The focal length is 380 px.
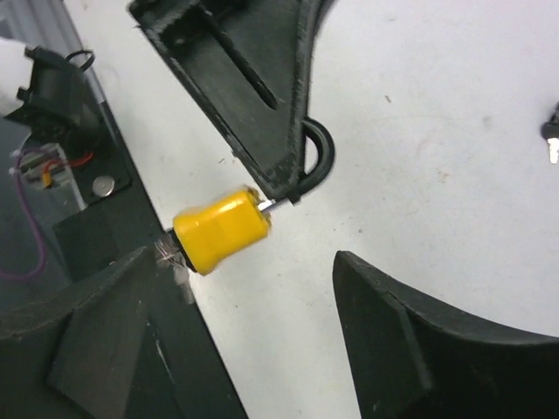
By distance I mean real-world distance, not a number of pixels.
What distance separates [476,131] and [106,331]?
1.731ft

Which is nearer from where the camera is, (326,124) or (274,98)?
(274,98)

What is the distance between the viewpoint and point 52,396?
0.07 meters

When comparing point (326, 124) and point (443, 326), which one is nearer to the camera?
point (443, 326)

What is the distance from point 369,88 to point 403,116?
60mm

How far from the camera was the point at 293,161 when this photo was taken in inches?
5.93

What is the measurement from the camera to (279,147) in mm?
151

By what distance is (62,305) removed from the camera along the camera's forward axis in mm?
83

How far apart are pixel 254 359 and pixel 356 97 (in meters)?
0.36

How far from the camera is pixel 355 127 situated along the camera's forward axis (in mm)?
512

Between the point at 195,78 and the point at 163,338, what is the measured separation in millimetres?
387

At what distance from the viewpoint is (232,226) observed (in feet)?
0.49

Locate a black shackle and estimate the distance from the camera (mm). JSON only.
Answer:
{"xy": [321, 162], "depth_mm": 157}

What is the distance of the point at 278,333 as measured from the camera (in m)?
0.46

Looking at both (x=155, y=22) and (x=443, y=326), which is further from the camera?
(x=155, y=22)

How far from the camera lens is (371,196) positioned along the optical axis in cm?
49.2

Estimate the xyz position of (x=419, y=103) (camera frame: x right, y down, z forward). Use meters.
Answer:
(0.186, -0.141, 0.518)

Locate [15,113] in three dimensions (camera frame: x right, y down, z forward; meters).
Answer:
(-0.278, -0.102, 0.375)
